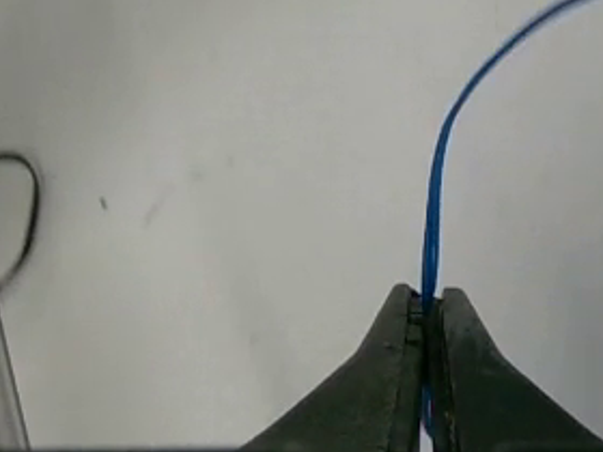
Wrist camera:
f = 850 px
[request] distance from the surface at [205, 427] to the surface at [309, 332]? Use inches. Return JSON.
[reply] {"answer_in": 2.7}
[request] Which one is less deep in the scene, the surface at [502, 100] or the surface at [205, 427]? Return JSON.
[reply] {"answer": "surface at [502, 100]"}
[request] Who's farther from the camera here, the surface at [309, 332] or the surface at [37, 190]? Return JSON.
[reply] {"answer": "surface at [37, 190]"}
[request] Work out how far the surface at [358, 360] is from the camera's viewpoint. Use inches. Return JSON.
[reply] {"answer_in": 4.2}
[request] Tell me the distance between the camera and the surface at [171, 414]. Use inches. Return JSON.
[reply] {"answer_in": 16.7}
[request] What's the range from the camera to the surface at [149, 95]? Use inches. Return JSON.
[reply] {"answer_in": 18.8}
